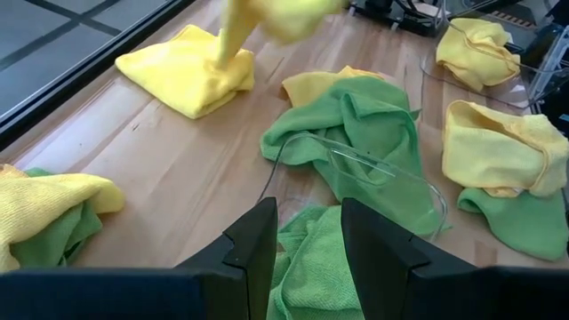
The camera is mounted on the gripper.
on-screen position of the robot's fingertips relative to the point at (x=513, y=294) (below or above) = above
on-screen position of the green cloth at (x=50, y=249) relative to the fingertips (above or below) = below
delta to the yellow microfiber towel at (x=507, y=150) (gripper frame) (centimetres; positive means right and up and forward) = (29, -6, 27)
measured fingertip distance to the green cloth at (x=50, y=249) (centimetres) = 26
